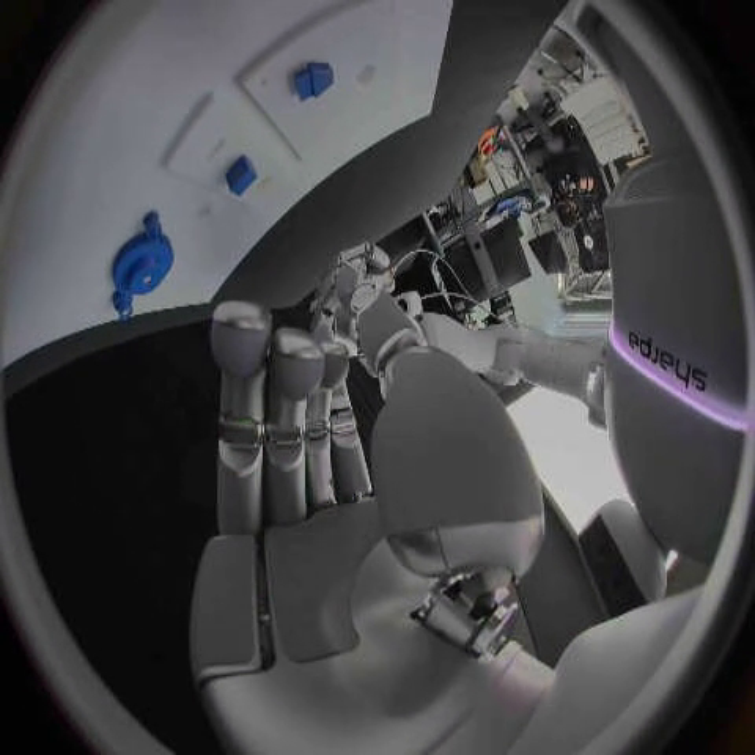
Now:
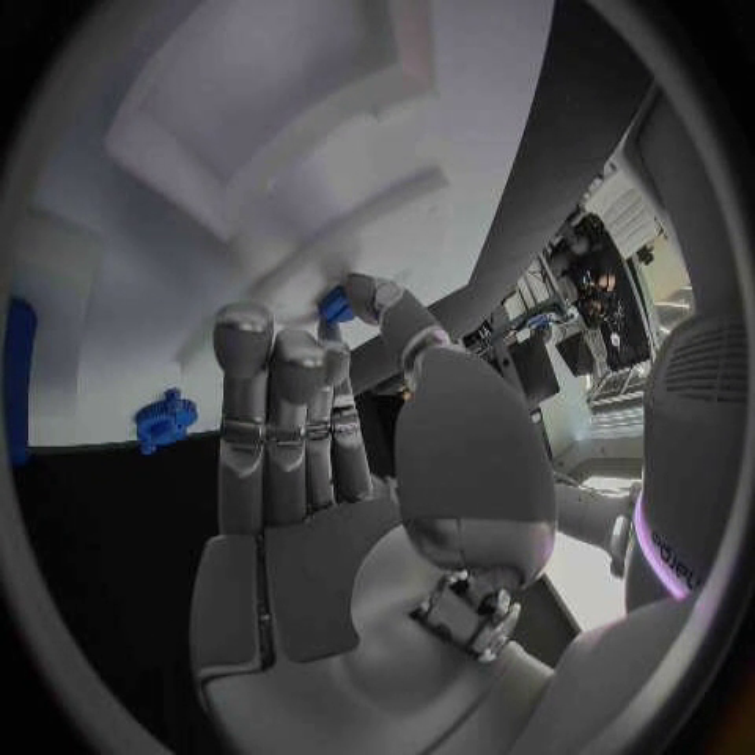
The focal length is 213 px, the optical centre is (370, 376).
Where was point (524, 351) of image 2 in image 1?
[496, 236]
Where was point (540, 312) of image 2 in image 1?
[510, 196]
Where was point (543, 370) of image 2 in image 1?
[514, 255]
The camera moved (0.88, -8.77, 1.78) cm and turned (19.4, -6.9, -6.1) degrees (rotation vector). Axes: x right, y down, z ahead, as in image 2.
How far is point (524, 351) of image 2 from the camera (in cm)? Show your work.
In image 1: (496, 236)
Lens distortion: too large to triangulate
Depth by eye ≈ 96.6 cm
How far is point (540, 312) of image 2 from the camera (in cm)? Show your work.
In image 1: (510, 196)
Lens distortion: too large to triangulate
Depth by eye ≈ 79.9 cm
